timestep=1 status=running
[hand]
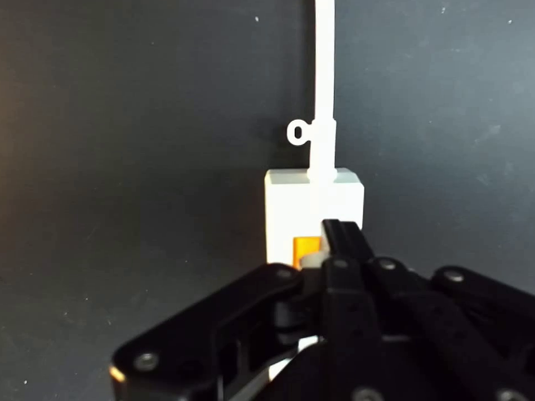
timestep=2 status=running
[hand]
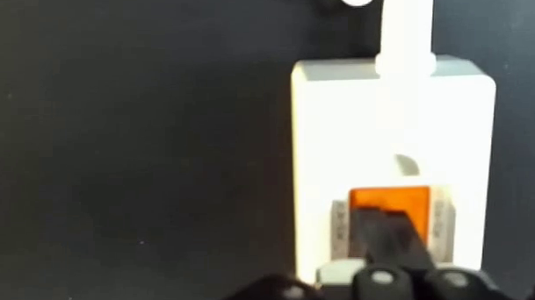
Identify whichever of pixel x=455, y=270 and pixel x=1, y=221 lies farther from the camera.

pixel x=1, y=221

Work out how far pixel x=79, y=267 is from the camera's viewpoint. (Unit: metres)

0.219

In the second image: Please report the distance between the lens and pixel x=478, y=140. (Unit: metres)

0.172

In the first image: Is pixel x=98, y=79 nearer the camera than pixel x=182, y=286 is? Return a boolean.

true

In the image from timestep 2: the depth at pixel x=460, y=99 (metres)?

0.169

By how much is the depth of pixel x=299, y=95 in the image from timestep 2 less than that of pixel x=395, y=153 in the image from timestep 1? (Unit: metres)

0.071

